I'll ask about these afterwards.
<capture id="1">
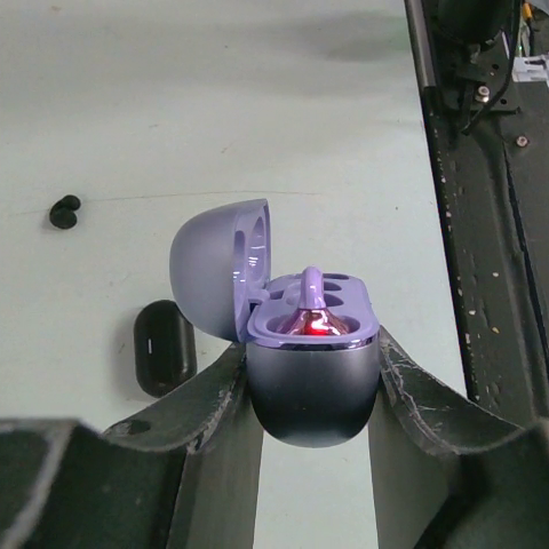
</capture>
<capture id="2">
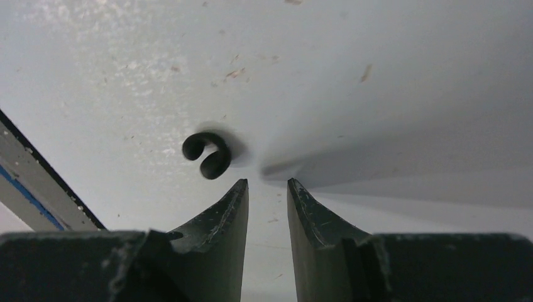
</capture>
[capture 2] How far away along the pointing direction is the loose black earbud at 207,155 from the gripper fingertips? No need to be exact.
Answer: 13 mm
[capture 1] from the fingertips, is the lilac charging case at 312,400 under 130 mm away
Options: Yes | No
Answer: Yes
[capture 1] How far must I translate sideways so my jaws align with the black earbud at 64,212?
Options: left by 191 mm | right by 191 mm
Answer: left by 191 mm
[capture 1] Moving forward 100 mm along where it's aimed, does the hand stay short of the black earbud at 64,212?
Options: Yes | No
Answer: Yes
